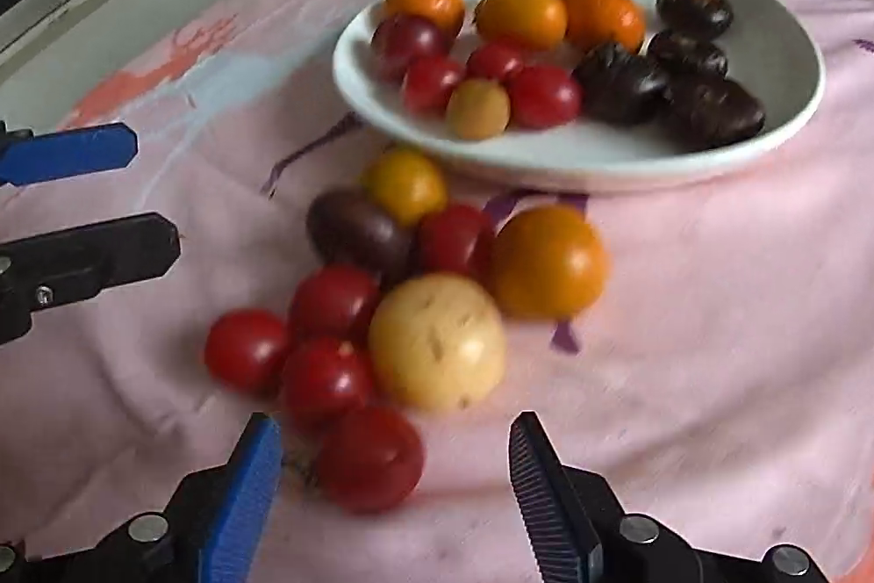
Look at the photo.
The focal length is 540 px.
Question: Set the gripper width for the yellow fruit at (434, 334): how wide is it? (in mm) Roughly is fine.
Answer: 39 millimeters

Question: Distance, the darker red tomato at (371, 457) to the plate at (624, 167)? (in mm) Roughly is fine.
Answer: 122 millimeters

Question: How far should the jaws open to grab the darker red tomato at (371, 457)? (in mm) Roughly is fine.
Answer: 30 millimeters

Question: As seen in the photo, which lies farther from the camera: the darker red tomato at (371, 457) or the plate at (624, 167)?
Answer: the plate

